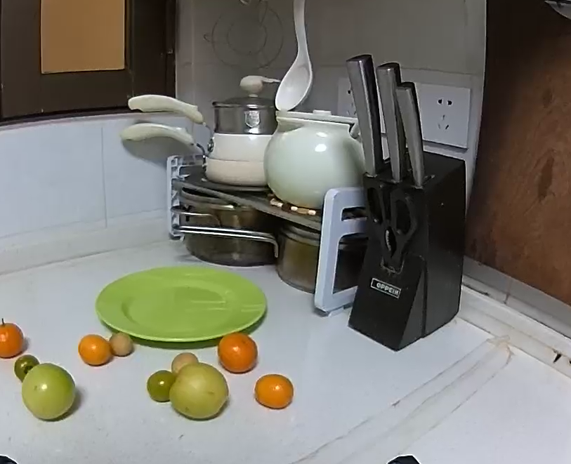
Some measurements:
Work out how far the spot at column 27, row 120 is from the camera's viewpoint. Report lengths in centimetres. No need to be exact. 67
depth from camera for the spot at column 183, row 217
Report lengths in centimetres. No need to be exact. 74
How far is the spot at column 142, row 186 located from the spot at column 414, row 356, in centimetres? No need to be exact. 57
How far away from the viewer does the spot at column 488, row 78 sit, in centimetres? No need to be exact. 52
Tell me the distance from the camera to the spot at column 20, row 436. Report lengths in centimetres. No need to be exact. 29
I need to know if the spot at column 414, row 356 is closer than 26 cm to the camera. Nope.
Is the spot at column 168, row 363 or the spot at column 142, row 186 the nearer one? spot at column 168, row 363
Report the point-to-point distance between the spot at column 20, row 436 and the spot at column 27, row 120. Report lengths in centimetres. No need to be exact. 59
